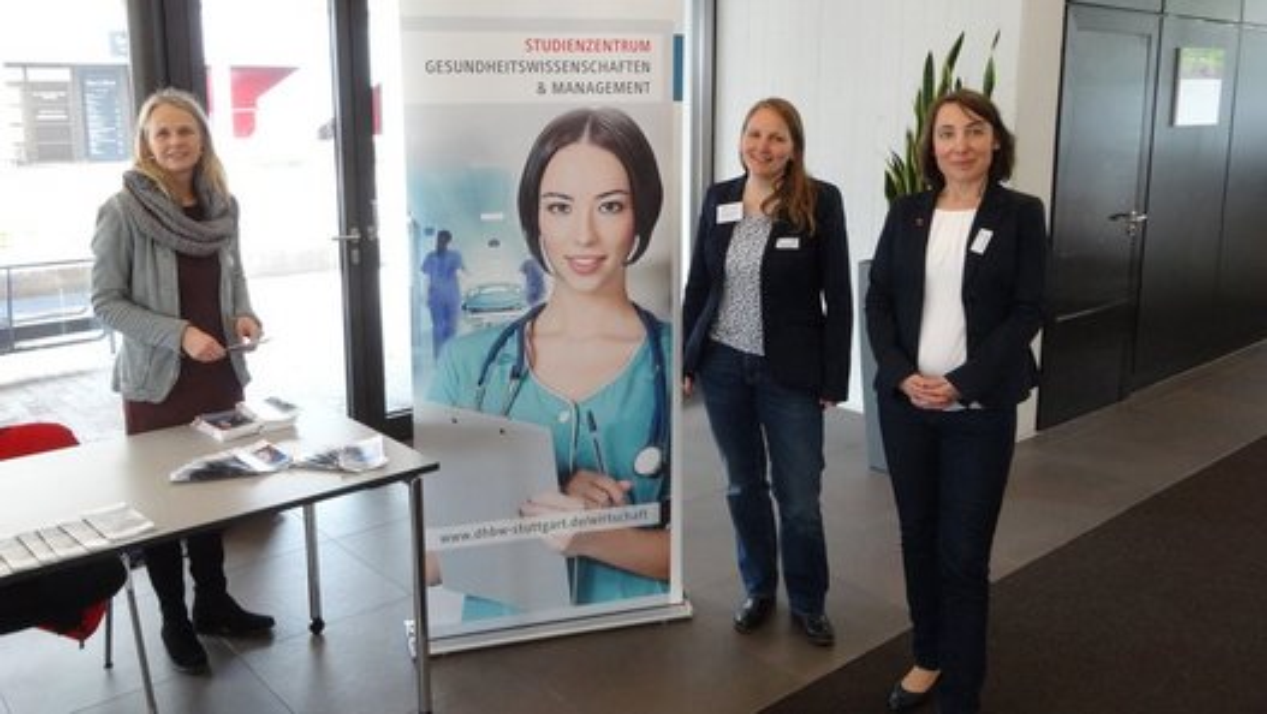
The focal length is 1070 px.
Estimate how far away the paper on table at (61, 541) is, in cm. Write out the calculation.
Endpoints: (37, 531), (85, 550)
Real size ≈ 10.0 cm
Size in pixels = √((85 - 37)² + (550 - 531)²) = 52 px
Depth = focal length × real size / size in pixels = 1070 × 10.0 / 52 = 205.8 cm
